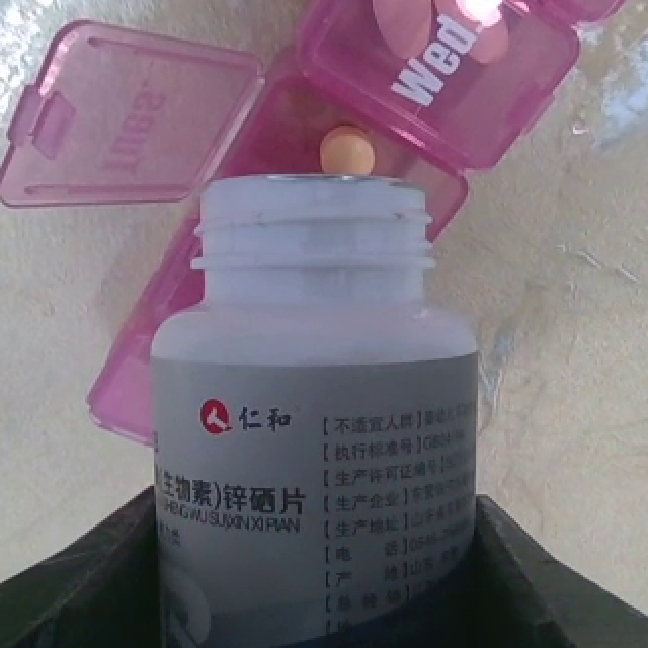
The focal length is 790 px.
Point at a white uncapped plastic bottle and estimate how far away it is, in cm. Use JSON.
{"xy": [314, 527], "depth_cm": 10.3}
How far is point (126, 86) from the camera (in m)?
0.104
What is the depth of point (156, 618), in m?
0.123
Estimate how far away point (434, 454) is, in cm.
10.9
